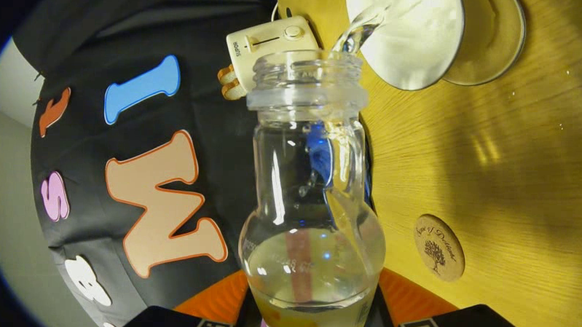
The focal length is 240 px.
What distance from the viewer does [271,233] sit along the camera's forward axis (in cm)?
8.6

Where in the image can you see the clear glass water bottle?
(309,207)

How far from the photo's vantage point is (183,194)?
52.6cm

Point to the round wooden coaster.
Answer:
[439,247]

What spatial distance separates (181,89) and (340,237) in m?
0.611

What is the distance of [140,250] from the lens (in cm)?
50.0

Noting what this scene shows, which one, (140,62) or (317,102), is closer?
(317,102)

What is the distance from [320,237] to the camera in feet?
0.267

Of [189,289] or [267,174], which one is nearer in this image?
[267,174]

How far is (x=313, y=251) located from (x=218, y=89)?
22.11 inches

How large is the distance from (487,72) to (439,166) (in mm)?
118

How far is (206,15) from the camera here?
549mm

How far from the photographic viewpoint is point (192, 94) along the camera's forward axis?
21.38 inches

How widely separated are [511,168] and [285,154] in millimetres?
144

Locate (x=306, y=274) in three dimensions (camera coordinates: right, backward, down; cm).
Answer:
(0.5, -8.0, 4.9)

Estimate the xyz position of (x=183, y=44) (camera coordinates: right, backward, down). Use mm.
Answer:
(-326, -547, -394)

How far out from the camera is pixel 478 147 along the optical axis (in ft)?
0.418

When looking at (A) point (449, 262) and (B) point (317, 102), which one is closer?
(B) point (317, 102)

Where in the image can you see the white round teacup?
(412, 16)

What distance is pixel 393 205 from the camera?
31.6 cm
